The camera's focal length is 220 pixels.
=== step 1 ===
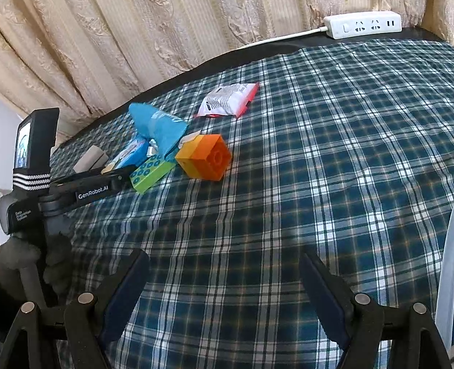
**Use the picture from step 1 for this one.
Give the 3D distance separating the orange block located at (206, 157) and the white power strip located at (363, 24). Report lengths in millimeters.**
421 millimeters

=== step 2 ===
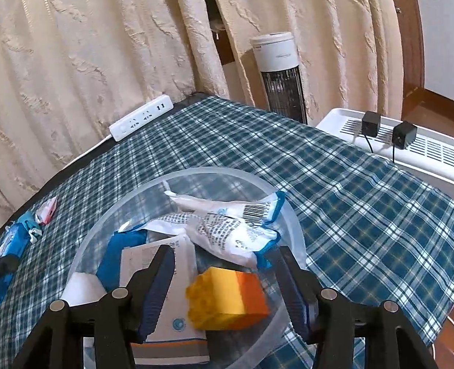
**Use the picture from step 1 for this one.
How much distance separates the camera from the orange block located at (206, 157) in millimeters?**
191 millimeters

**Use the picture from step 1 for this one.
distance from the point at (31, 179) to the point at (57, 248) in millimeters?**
80 millimeters

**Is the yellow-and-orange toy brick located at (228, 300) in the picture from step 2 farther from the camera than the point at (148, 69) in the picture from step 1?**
No

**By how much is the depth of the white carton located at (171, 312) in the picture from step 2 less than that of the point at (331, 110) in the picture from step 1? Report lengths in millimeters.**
81 millimeters

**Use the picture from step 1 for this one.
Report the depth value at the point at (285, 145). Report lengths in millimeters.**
206 millimeters

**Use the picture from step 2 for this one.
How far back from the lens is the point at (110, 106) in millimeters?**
525 millimeters

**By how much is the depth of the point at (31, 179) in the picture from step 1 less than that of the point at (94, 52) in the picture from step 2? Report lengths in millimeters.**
286 millimeters

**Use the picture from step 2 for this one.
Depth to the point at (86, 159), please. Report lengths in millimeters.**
521 millimeters

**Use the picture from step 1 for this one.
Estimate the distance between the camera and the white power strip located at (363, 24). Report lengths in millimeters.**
293 millimeters

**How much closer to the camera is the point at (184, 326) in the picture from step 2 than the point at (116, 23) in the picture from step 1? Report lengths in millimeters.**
218 millimeters

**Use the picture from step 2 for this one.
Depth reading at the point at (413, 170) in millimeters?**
342 millimeters

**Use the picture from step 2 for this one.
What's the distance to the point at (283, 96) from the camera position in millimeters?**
620 millimeters

